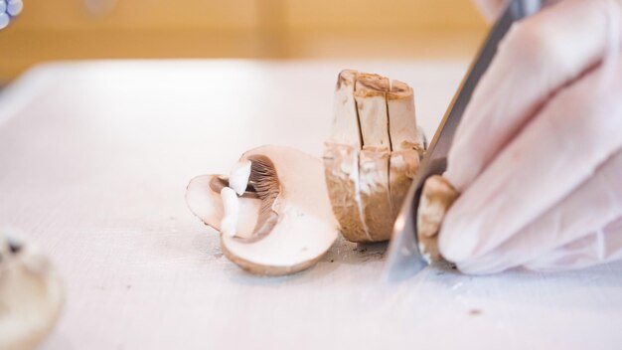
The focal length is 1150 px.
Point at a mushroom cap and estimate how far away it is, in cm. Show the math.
Location: (281, 211)
Endpoints: (186, 197), (335, 221)
Size in the image = sqrt((335 - 186)^2 + (221 - 197)^2) = 151 px
Real size ≈ 4.6 cm
Depth = focal length * real size / size in the image = 1150 * 4.6 / 151 = 35.0 cm
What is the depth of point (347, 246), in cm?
35.9
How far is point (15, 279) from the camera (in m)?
0.28
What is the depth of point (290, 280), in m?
0.34
